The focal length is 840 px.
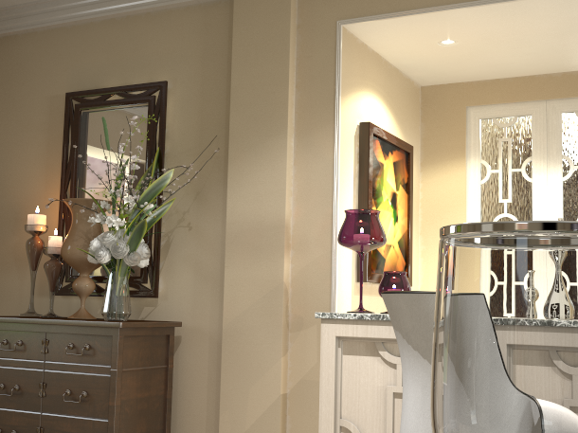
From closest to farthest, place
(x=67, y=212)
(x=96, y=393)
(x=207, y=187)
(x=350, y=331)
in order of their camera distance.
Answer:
(x=350, y=331) → (x=96, y=393) → (x=207, y=187) → (x=67, y=212)

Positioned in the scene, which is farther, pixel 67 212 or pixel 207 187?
pixel 67 212

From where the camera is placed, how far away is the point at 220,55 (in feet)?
12.3

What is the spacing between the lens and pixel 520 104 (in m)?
4.23

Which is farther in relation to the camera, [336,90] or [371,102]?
[371,102]

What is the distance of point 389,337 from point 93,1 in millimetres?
2337

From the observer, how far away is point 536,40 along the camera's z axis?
3657 millimetres

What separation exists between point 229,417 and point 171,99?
4.77ft

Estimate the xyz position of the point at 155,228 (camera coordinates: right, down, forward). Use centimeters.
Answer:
(-60, 6, 377)

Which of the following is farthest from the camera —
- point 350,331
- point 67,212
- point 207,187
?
point 67,212

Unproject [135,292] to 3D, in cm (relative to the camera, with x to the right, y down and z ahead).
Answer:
(-69, 34, 378)

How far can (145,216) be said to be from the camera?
3.44m

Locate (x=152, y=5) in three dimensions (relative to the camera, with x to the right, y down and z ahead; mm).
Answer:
(-642, -990, 3912)

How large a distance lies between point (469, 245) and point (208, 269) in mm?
2743

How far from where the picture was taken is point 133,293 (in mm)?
3790

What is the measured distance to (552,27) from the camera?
3.49m

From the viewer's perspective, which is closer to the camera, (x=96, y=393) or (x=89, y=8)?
(x=96, y=393)

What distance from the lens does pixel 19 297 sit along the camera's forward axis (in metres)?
4.14

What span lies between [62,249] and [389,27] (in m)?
1.71

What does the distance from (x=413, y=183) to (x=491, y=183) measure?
387mm

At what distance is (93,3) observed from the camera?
4.09m

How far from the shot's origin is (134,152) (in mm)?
3918

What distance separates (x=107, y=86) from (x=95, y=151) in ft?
1.04
